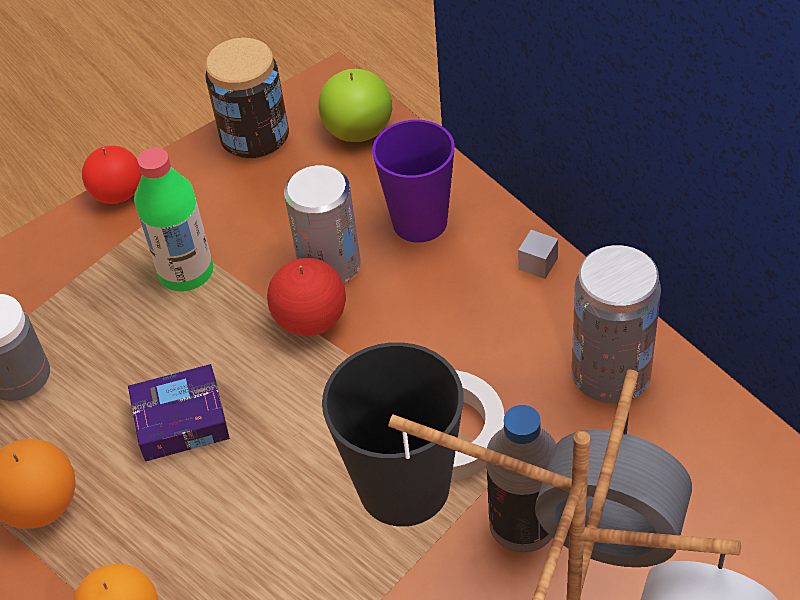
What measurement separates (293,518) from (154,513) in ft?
0.431

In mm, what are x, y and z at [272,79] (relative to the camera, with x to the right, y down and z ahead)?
(-140, -242, 1511)

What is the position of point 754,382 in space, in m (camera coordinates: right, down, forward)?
(0.413, 0.096, 1.608)

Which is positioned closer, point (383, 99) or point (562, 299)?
point (562, 299)

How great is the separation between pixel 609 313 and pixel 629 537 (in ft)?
1.447

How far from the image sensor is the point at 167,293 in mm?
1456

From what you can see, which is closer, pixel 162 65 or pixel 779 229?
pixel 779 229

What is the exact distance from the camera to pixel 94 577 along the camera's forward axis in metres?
1.173

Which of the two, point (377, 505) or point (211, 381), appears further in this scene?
point (211, 381)

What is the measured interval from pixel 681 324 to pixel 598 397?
393 mm

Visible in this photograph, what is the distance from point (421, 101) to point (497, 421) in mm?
1719

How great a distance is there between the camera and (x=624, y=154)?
1.580 metres

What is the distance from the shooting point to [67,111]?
2987 mm

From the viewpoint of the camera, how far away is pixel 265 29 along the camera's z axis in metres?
3.116

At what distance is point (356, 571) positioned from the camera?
1.230 m

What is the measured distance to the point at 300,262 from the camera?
1.375m

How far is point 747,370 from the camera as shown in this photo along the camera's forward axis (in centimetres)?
160.7

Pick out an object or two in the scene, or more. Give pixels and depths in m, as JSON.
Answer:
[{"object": "bottle", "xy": [515, 488], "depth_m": 1.150}, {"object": "cup", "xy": [416, 194], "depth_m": 1.406}]
